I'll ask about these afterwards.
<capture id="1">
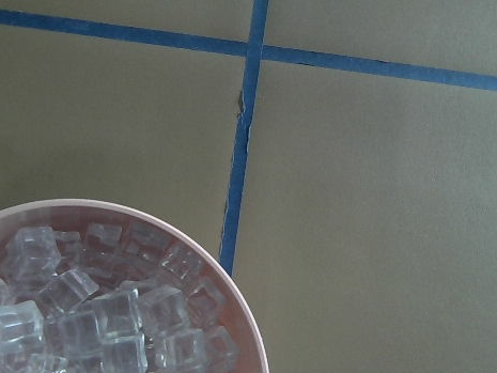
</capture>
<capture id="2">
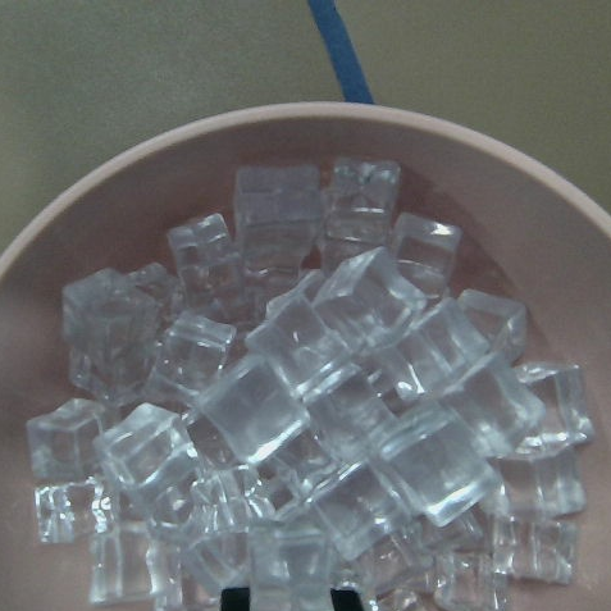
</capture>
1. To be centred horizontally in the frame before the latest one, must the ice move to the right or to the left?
right
